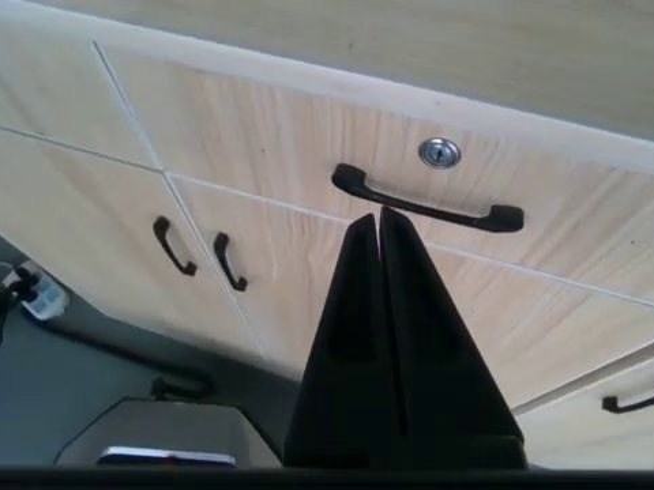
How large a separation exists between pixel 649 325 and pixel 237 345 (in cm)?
72.2

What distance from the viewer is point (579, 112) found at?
214 millimetres

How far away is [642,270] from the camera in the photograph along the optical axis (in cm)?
28.9

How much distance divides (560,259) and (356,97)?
18.7 centimetres

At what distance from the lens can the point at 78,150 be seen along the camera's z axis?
39.2 centimetres

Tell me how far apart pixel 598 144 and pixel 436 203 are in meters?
0.10

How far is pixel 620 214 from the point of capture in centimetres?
25.0

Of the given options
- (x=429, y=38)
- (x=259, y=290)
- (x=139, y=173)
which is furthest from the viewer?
(x=259, y=290)

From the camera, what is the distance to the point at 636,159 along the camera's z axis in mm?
214

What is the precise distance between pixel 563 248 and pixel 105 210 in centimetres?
44.4

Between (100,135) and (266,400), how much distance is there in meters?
0.80

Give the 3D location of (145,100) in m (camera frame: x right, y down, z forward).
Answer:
(-0.120, -0.096, 0.298)

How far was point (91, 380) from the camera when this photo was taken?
3.467 feet

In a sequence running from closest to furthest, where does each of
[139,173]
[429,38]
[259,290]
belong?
[429,38], [139,173], [259,290]

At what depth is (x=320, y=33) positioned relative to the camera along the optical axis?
0.802ft

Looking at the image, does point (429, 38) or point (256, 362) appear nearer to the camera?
point (429, 38)

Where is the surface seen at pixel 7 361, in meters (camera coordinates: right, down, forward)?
(-0.759, 0.277, 1.085)

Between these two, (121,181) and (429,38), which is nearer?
(429,38)

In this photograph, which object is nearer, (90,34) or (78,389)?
(90,34)

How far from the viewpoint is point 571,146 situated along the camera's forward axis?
0.722 ft

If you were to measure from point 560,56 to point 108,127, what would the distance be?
0.31 metres

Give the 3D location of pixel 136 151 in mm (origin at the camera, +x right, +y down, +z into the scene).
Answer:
(-151, -75, 361)

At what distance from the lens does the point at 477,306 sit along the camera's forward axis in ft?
1.35
